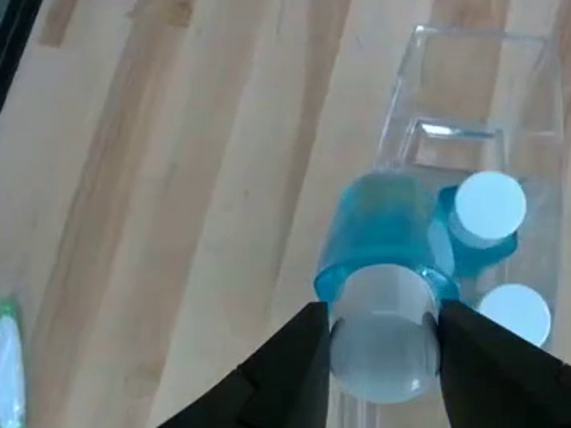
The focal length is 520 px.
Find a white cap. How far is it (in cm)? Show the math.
Pixel: (514, 305)
Opposite edges: (489, 291), (549, 326)
Size in the image = sqrt((549 - 489)**2 + (326 - 291)**2) = 69 px
True size ~ 2.1 cm
Distance from the camera = focal length * true size / size in the image = 520 * 2.1 / 69 = 15.8 cm
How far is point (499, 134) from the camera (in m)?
0.269
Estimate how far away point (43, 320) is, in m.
0.275
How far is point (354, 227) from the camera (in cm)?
13.0
